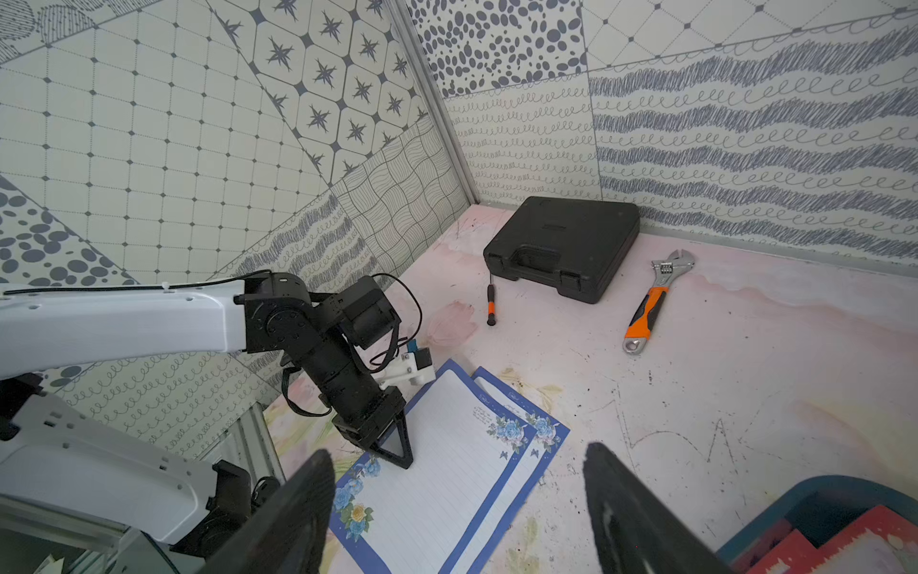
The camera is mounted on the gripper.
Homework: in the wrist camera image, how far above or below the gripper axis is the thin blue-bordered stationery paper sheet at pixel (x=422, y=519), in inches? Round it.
14 down
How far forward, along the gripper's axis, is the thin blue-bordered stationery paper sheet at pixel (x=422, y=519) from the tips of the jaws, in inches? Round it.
7
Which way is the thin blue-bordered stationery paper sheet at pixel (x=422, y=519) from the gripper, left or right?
left
